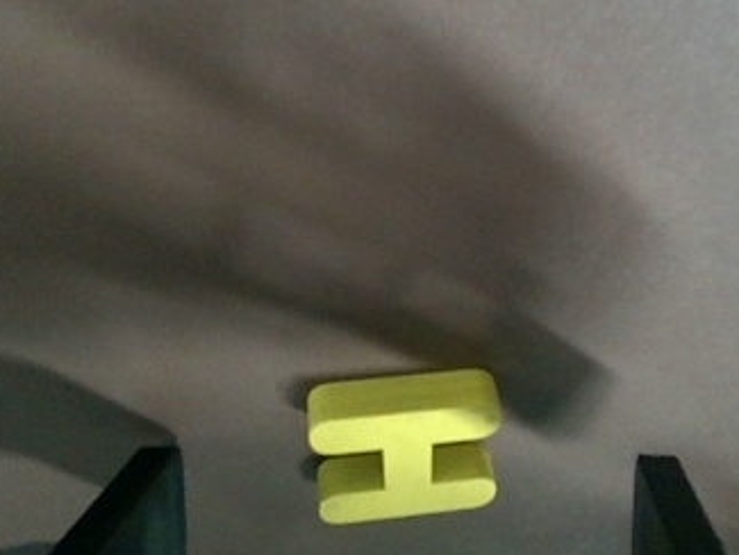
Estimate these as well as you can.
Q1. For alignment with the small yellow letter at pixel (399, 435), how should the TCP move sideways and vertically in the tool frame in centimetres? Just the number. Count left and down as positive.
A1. +0.0, -2.1

